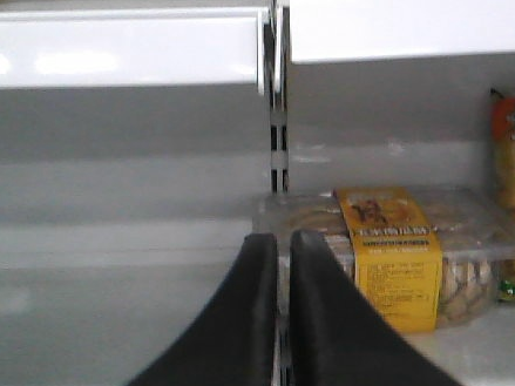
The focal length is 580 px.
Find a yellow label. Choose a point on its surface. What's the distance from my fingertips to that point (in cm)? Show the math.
Where the fingertips would meet: pixel (284, 275), depth ≈ 12.0 cm
Yellow label: pixel (395, 243), depth ≈ 50.1 cm
Forward = object depth − fingertip depth = 50.1 − 12.0 = 38.1 cm
Right of the fingertips ≈ 9.7 cm
Down from the fingertips ≈ 6.7 cm
Straight-line distance = √(forward² + right² + down²) = √(38.1² + 9.7² + 6.7²) = 39.9 cm
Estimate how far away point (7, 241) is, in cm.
66.1
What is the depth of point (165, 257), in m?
0.665
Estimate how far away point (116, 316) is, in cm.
57.1
